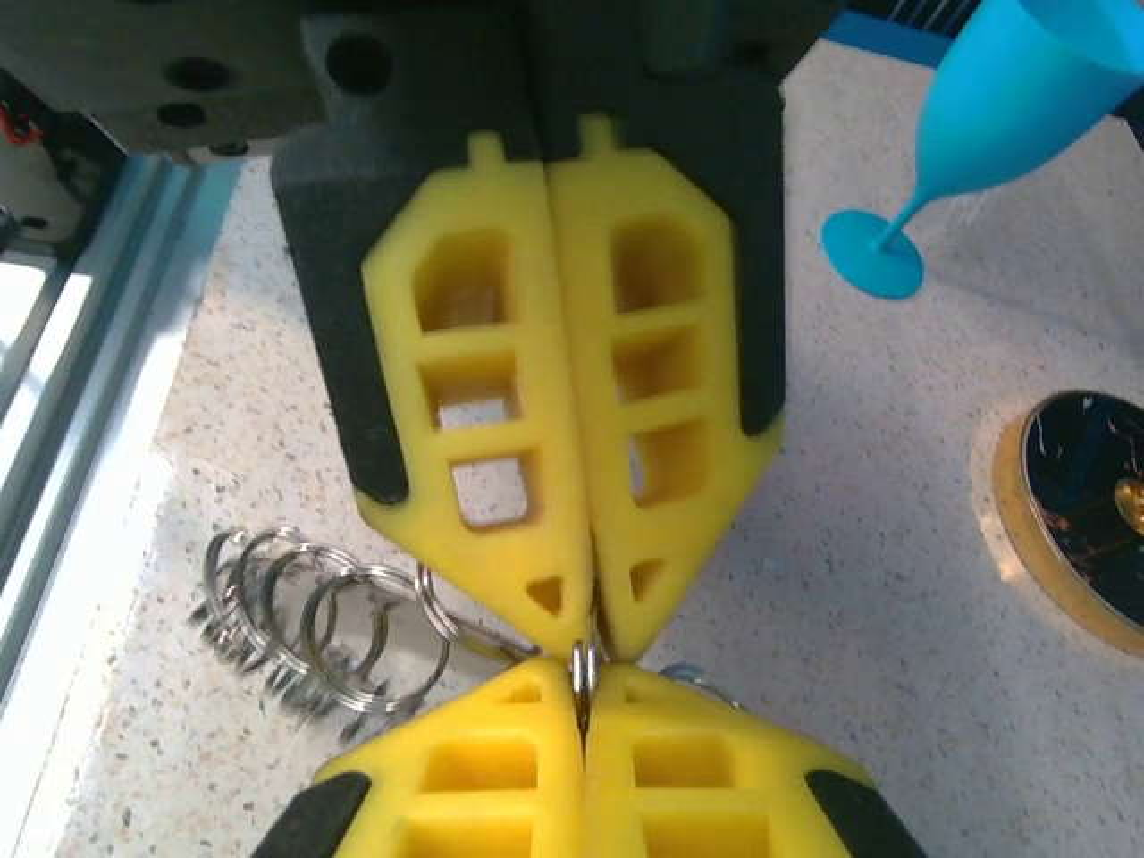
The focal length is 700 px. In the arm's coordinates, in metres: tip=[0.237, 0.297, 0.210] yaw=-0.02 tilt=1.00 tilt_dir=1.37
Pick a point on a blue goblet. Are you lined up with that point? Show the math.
Blue goblet: at (1034, 70)
Spot straight below the gripper: (443, 780)
Error right in the picture ≈ 0.218 m
Error up in the picture ≈ 0.275 m
Picture right, in the arm's axes = (cos(yaw), sin(yaw)) = (cos(-0.02), sin(-0.02)) = (1.000, -0.020)
Picture up, in the arm's axes = (-sin(yaw), cos(yaw)) = (0.020, 1.000)
Move = error right * picture right + error up * picture up = 0.218 * (1.000, -0.020) + 0.275 * (0.020, 1.000) = (0.224, 0.271) m
Target = tip + move = (0.237, 0.297) + (0.224, 0.271) = (0.461, 0.568) m
Length of the move = sqrt(0.224^2 + 0.271^2) = 0.352 m
Lined up (within 0.02 m)? 0.352 >= 0.02, so no
